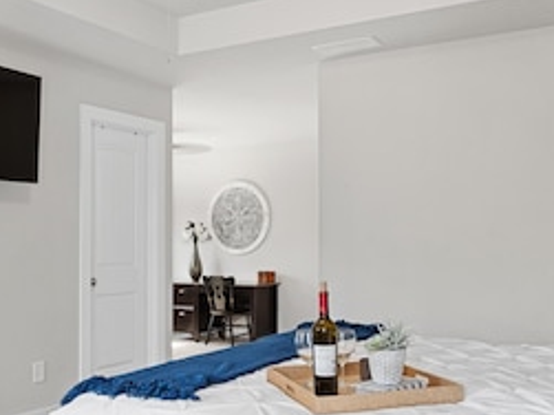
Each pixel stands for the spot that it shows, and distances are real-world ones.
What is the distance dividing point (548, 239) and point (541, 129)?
62 cm

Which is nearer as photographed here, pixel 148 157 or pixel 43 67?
pixel 43 67

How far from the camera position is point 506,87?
13.8ft

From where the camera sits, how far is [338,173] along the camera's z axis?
15.4ft

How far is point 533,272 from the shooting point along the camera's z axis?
4.09 metres

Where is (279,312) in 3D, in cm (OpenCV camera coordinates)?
(1, 125, 843)

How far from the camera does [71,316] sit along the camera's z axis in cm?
446

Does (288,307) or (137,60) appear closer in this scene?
(137,60)

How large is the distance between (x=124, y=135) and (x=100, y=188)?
1.51 ft

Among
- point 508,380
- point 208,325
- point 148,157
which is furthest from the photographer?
point 208,325

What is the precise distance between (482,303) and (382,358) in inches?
89.3

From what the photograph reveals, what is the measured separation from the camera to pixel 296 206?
853 centimetres

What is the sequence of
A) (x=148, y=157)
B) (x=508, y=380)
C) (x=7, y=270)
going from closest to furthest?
(x=508, y=380), (x=7, y=270), (x=148, y=157)

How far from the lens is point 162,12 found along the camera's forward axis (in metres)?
4.35

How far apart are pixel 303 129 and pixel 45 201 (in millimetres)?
4073

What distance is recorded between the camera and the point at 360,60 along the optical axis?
4663 mm

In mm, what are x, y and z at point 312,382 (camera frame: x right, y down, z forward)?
(101, 521, 2107)

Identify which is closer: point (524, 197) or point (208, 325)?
point (524, 197)

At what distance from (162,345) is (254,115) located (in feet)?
8.60

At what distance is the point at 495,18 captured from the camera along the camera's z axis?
3.96 metres

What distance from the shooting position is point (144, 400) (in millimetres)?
2020

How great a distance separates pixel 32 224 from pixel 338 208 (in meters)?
1.93

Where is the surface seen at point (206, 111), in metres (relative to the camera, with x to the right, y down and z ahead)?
(-0.67, -0.89, 6.69)
